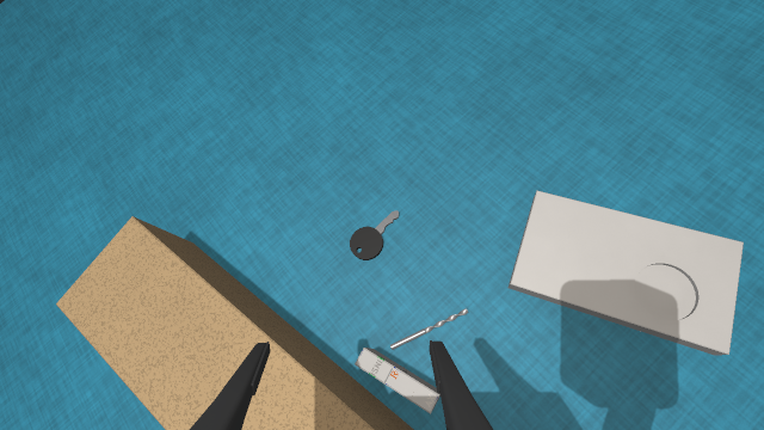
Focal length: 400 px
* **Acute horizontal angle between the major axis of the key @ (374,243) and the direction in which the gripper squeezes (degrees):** 61 degrees
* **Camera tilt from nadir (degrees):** 23 degrees
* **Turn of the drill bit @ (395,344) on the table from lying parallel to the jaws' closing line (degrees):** 23 degrees
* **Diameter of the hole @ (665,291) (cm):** 3.3 centimeters
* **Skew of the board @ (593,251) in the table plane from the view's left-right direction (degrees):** 21 degrees
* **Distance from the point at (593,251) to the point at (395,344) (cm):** 13.7 centimeters
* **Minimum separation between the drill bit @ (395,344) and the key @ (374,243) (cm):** 5.8 centimeters
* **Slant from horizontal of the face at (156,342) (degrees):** 0 degrees
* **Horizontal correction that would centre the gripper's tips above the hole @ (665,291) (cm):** 16.5 centimeters
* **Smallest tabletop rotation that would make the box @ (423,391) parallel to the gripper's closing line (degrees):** 31 degrees
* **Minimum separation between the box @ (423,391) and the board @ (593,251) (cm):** 7.7 centimeters
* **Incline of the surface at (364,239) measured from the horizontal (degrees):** 0 degrees
